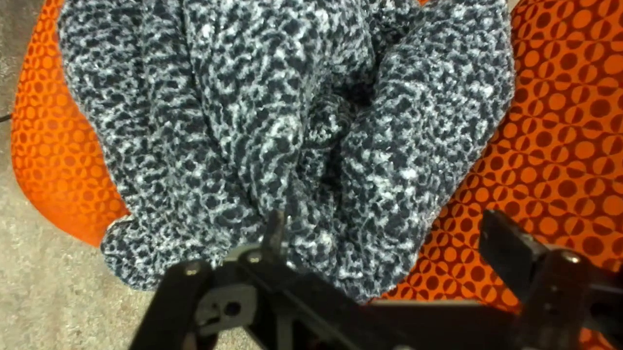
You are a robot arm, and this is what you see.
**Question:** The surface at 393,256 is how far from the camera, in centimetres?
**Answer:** 25 centimetres

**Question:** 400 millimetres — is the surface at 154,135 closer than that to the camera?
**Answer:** Yes

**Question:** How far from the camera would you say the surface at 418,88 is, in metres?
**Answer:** 0.26 metres

